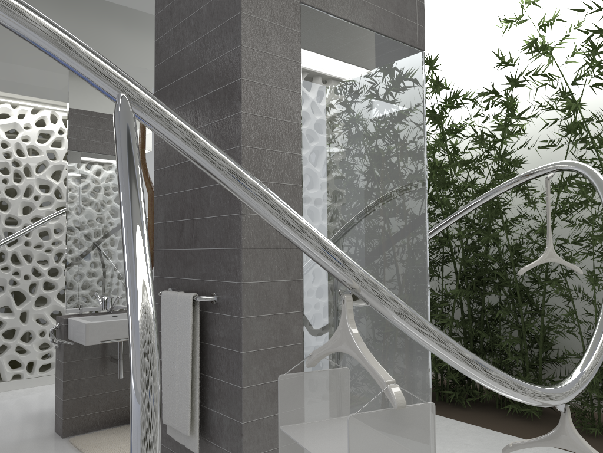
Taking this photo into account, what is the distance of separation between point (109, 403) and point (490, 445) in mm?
2888

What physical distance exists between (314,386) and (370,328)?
1173 millimetres

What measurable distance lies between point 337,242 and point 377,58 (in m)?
0.96

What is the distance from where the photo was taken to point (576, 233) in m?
5.01

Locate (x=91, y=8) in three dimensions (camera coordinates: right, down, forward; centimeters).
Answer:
(-238, -247, 593)

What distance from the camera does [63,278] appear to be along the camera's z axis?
19.7ft

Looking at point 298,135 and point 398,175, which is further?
point 398,175

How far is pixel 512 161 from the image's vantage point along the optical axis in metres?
4.62

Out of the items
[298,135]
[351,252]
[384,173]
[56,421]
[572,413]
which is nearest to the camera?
[298,135]

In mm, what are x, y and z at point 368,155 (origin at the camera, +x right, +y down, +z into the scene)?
(325, -342, 2518)

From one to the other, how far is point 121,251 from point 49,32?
343 cm

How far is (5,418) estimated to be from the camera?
4.18m

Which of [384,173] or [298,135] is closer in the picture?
[298,135]

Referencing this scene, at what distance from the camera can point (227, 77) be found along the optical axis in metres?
2.13

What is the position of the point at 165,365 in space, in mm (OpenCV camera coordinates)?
(-600, 616, 2310)

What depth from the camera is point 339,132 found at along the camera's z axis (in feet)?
7.86

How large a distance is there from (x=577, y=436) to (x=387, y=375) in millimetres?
896

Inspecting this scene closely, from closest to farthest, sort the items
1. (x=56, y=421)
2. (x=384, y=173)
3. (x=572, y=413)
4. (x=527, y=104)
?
(x=384, y=173)
(x=56, y=421)
(x=572, y=413)
(x=527, y=104)

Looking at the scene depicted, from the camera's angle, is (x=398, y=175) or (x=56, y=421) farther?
(x=56, y=421)

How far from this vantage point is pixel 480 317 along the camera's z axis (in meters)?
5.28

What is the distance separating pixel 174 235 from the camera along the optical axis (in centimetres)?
246

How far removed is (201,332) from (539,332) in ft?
12.8

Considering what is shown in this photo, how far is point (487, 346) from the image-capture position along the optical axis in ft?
16.2
